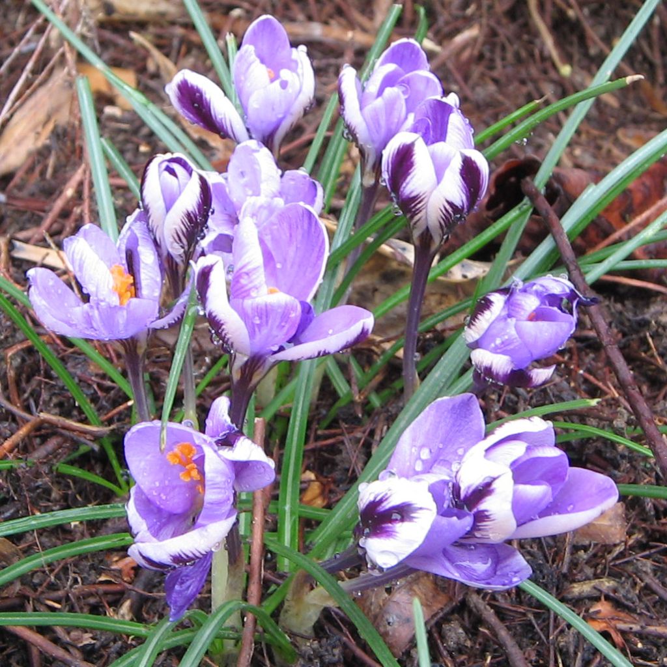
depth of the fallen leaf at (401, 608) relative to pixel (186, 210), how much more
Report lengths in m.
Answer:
approximately 0.050 m
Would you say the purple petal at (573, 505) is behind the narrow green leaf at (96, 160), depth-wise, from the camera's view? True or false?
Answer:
false
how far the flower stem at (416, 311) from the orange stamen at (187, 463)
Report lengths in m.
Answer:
approximately 0.094 m
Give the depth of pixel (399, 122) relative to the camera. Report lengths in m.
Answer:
approximately 0.351 m
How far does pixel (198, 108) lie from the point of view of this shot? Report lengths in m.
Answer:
approximately 0.360 m
